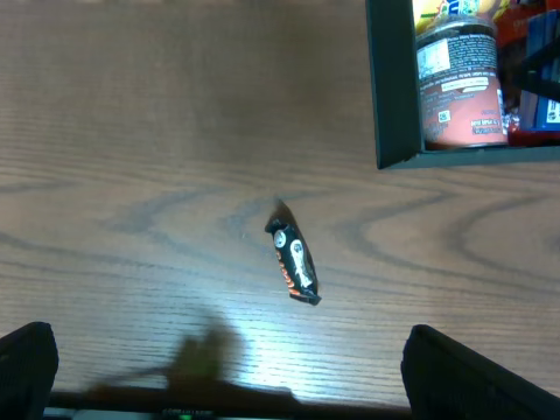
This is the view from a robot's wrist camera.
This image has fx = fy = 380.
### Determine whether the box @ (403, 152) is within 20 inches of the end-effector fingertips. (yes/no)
yes

